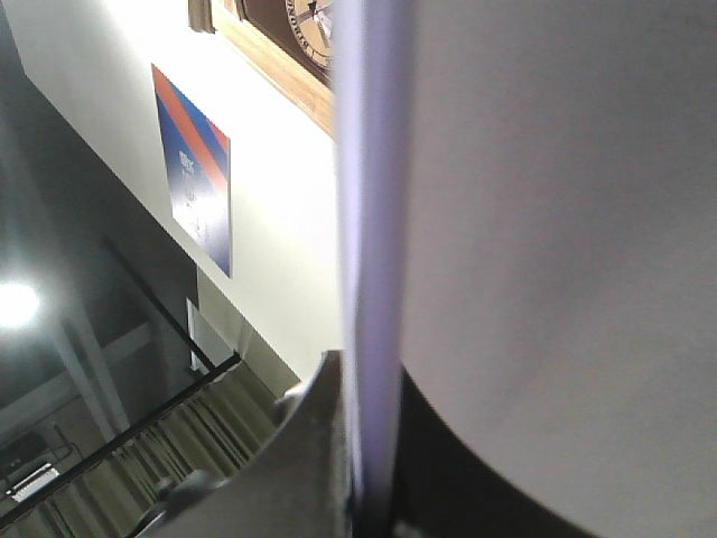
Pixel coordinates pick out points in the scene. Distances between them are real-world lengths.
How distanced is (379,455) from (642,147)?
1.166ft

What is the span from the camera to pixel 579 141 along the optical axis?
1.298 feet

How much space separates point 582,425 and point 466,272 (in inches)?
6.55

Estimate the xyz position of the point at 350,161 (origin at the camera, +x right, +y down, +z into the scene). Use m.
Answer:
(-0.001, -0.011, 0.064)

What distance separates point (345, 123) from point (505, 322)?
0.474 m

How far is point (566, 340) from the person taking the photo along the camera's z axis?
464mm

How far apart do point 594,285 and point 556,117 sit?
5.15 inches

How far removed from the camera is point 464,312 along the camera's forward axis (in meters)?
0.560

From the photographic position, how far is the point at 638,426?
0.457 metres

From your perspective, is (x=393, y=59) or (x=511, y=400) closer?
(x=393, y=59)

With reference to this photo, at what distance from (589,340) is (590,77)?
0.204m

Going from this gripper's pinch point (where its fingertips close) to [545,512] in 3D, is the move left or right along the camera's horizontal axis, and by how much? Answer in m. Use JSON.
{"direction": "right", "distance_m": 0.021}

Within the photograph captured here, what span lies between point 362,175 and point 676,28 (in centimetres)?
35.3

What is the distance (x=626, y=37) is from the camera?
0.348 m

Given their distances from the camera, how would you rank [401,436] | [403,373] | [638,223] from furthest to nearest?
[638,223], [403,373], [401,436]

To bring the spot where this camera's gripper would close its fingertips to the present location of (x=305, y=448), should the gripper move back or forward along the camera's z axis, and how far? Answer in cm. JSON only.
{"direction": "back", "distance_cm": 4.2}

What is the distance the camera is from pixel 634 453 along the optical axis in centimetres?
47.3

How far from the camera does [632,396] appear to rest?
1.465 ft

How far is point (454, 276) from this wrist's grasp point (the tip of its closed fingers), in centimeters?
44.2

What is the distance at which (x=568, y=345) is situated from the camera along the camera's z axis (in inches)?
18.28

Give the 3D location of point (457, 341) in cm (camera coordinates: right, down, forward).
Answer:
(10.1, 9.2, 58.2)

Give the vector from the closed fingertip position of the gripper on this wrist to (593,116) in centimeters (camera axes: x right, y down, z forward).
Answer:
(15.7, -12.3, 26.0)

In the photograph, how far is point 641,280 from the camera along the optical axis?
1.341 ft

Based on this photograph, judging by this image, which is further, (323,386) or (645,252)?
(645,252)

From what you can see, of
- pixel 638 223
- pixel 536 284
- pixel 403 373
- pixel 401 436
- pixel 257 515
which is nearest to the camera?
pixel 257 515

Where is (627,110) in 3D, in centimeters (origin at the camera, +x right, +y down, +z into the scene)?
(17.3, -9.3, 36.4)
